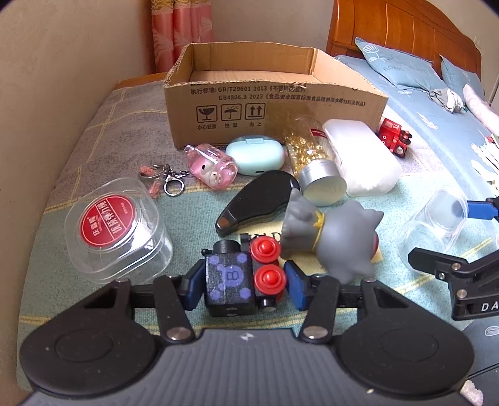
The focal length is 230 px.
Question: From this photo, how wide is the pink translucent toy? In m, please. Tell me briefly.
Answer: The pink translucent toy: about 0.032 meters.

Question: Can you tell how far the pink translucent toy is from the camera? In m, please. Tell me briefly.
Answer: 0.197 meters from the camera.

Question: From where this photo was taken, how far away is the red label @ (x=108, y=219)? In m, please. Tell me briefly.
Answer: Estimated at 0.139 meters.

